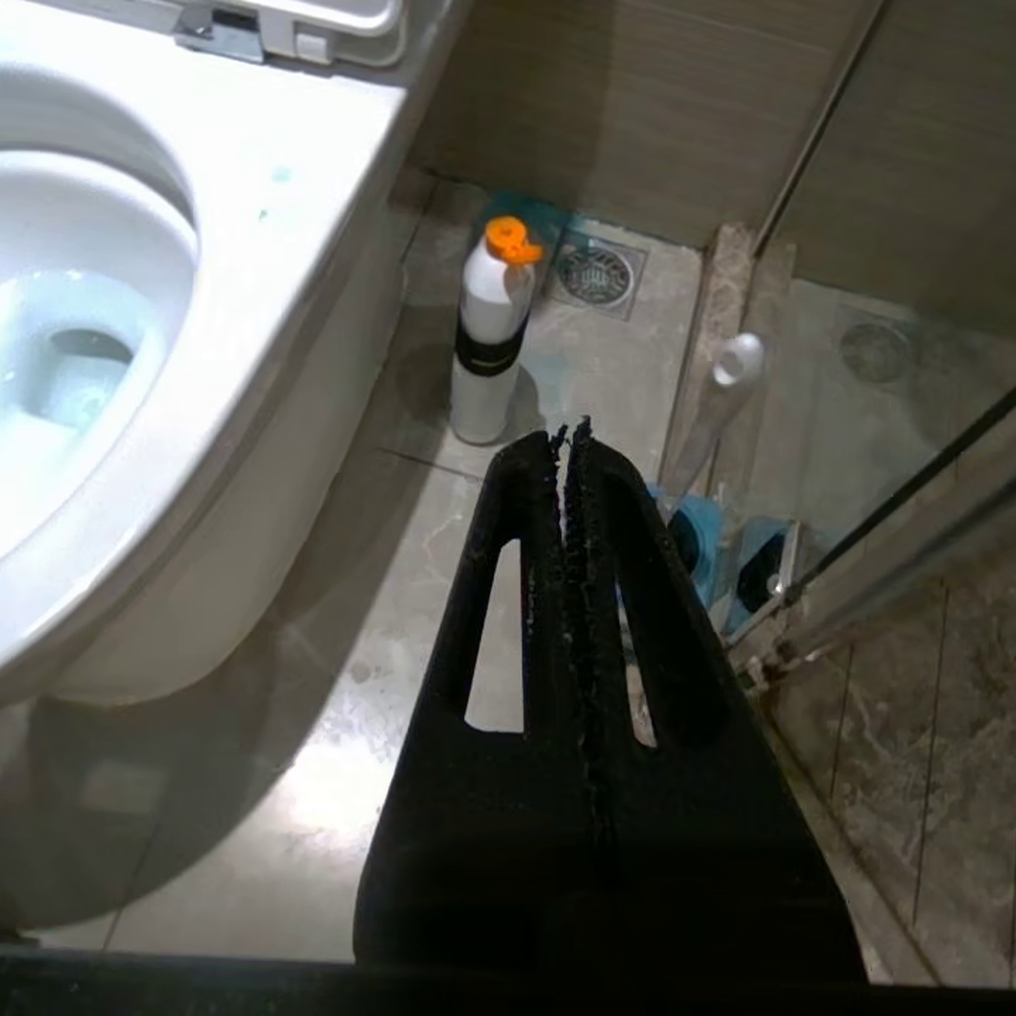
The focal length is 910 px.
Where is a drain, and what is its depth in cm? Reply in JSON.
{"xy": [875, 347], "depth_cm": 98.3}
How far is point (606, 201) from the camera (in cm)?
102.1
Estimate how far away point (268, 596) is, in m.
0.818
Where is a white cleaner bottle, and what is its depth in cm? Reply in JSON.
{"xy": [504, 258], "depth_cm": 68.7}
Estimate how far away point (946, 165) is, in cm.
82.2
